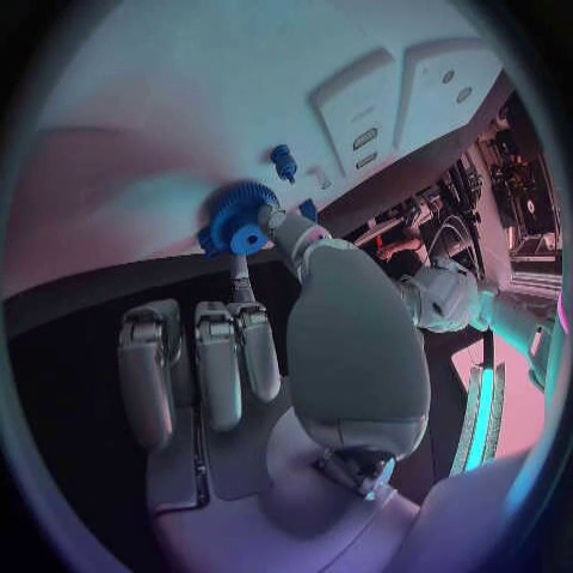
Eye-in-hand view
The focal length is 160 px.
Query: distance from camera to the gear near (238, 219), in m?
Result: 0.113
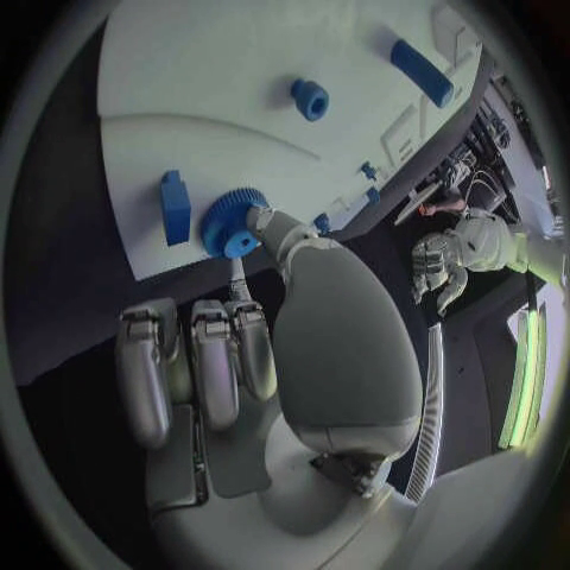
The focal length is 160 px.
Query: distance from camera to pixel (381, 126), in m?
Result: 0.112
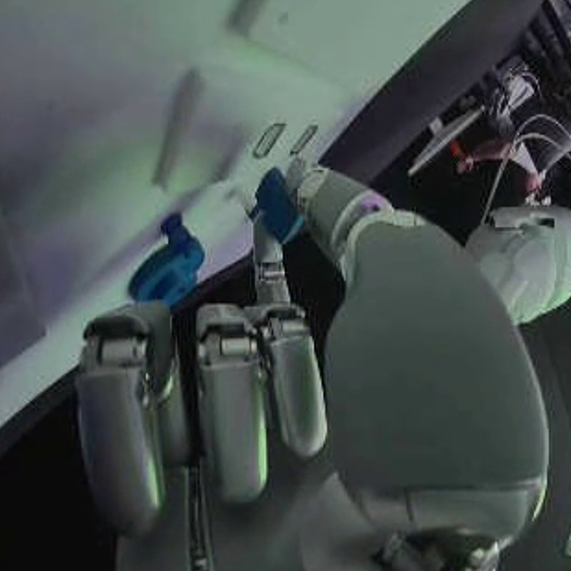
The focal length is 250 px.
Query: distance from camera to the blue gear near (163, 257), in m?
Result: 0.156
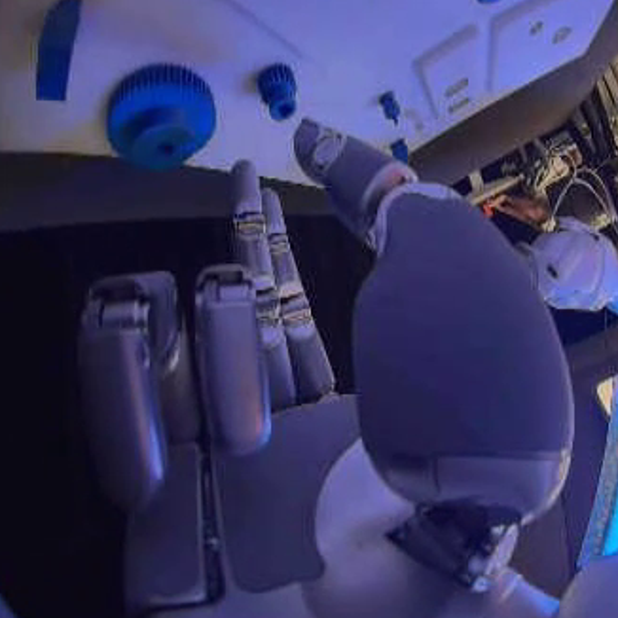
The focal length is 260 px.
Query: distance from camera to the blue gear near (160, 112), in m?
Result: 0.100
